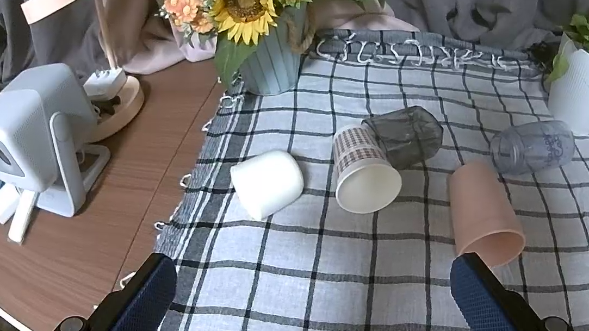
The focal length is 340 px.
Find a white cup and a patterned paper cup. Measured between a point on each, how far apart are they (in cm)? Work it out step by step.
White cup: at (267, 183), depth ≈ 36.1 cm
Patterned paper cup: at (363, 169), depth ≈ 35.0 cm
Difference across the image ≈ 10.3 cm
Depth difference = 36.1 − 35.0 = 1.1 cm
Distance = √(difference across the image² + depth difference²) = √(10.3² + 1.1²) = 10.4 cm
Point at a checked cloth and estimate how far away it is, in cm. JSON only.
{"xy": [344, 308], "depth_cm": 31.1}
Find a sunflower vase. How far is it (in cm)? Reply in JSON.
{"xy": [270, 57], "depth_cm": 50.1}
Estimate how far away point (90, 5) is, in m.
0.629
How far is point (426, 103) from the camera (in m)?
0.525
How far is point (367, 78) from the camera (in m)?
0.586
